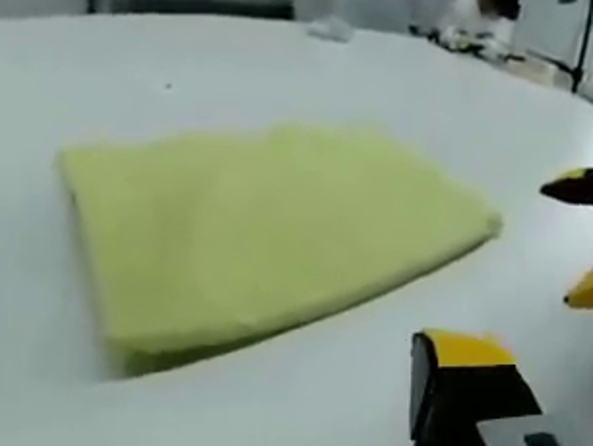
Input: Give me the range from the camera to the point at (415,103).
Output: 68.2 cm
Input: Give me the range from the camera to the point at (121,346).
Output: 17.8 cm
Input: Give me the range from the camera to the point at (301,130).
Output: 46.1 cm
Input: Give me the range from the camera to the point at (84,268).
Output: 22.9 cm
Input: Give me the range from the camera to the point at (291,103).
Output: 54.4 cm
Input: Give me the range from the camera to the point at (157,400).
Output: 17.9 cm
